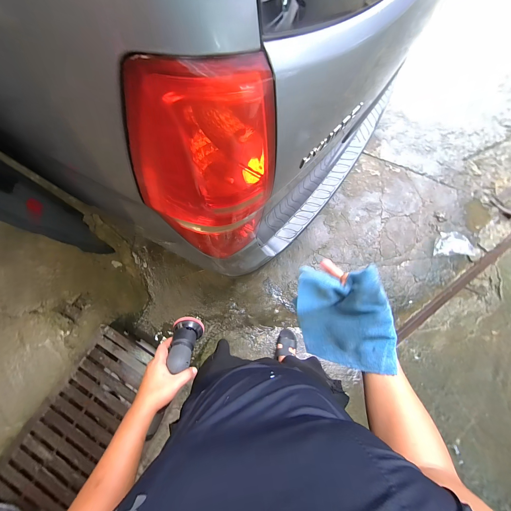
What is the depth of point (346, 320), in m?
0.427
